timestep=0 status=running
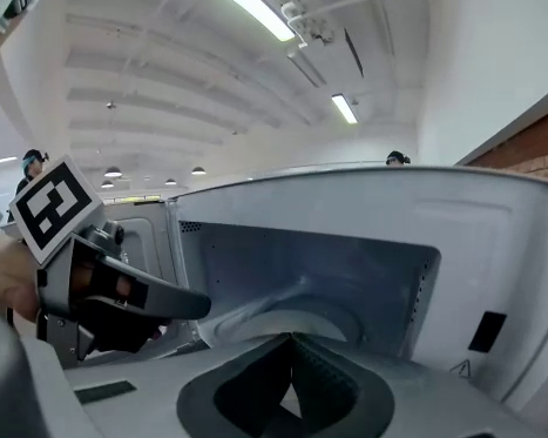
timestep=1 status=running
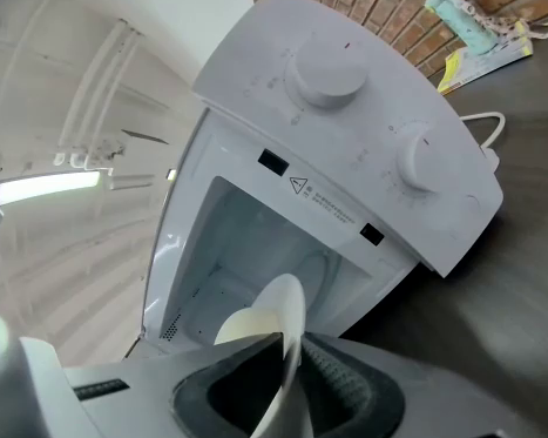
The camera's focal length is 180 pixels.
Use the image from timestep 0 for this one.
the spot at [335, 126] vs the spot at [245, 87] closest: The spot at [245, 87].
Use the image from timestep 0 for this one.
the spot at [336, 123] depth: 4.45 meters.
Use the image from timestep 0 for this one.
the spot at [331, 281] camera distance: 0.37 meters.
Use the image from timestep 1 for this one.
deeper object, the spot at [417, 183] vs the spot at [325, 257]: The spot at [325, 257].
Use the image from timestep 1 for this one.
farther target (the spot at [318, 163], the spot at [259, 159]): The spot at [259, 159].
